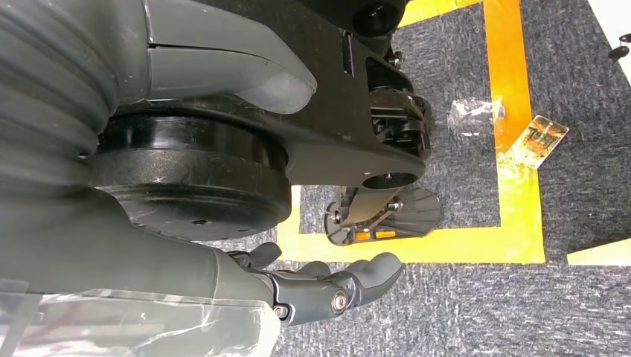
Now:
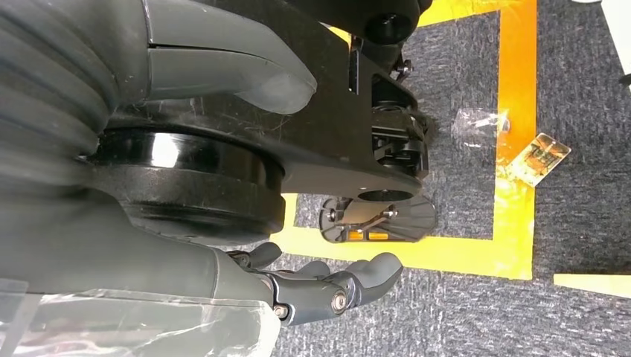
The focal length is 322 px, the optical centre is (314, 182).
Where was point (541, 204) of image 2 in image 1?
[545, 186]
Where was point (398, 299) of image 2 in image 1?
[412, 296]
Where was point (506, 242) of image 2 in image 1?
[515, 228]
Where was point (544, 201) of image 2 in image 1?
[548, 183]
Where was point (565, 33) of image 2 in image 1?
[549, 16]
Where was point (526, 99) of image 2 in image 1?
[518, 84]
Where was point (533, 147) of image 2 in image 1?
[531, 130]
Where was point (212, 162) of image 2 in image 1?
[215, 142]
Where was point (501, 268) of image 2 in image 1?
[512, 254]
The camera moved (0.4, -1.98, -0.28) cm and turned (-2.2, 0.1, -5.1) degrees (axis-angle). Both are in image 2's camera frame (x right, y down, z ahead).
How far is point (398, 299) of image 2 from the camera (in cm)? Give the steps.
Same point in image 1: (412, 296)
Lens distortion: small
Corrected for the turn = (412, 296) rotated by (2.2, -0.1, 5.1) degrees = (400, 290)
Shift in y = 290 − 299 = -9 px, too small to triangulate
Estimated depth ≈ 69.5 cm
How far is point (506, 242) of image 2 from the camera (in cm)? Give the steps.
Same point in image 1: (515, 228)
Lens distortion: small
Corrected for the turn = (515, 228) rotated by (2.2, -0.1, 5.1) degrees = (509, 233)
Shift in y = 233 − 242 = -9 px, too small to triangulate
Estimated depth ≈ 63.0 cm
